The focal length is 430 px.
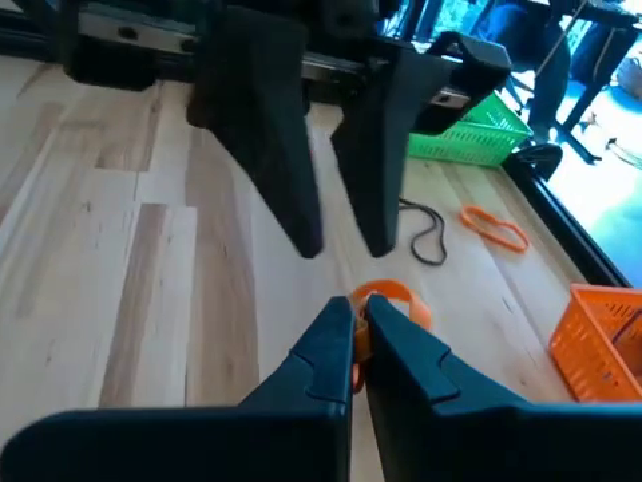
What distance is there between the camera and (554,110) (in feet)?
8.670

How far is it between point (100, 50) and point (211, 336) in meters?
0.176

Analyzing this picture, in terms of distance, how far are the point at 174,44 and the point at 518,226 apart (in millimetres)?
395

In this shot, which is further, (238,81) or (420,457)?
(238,81)

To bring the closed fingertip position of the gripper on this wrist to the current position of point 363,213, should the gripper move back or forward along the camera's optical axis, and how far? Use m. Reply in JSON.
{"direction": "forward", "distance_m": 0.061}

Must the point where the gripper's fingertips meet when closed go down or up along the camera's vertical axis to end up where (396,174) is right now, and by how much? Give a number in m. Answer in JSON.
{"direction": "up", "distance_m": 0.043}

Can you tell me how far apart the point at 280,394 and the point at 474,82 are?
0.192 metres

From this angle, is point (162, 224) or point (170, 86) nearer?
point (162, 224)

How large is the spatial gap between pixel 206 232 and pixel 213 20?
22.4 centimetres

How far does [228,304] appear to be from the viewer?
298 mm

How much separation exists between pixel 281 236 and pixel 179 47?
0.707ft

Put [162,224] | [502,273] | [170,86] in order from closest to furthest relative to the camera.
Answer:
[162,224], [502,273], [170,86]

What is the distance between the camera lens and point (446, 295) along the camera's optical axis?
35.4 cm

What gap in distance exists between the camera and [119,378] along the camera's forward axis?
0.244 meters

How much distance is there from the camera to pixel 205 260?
320mm

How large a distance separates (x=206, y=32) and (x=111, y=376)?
0.639 ft

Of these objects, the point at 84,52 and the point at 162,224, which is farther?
the point at 162,224

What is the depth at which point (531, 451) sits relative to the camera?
36mm

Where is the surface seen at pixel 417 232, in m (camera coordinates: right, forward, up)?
(0.090, 0.404, 0.008)

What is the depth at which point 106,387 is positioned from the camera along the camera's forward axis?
0.238m

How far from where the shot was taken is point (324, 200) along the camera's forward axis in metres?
0.406

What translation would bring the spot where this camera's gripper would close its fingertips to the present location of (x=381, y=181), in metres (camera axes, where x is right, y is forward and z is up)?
(0.012, 0.052, 0.040)

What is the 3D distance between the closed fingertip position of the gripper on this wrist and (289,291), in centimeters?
21.3

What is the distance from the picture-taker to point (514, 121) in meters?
0.517

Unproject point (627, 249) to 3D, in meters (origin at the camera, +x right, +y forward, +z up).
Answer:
(1.482, 2.078, -0.042)

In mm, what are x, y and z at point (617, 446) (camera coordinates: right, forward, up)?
(24, 35, -17)

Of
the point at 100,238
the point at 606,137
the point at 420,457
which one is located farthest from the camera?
the point at 606,137
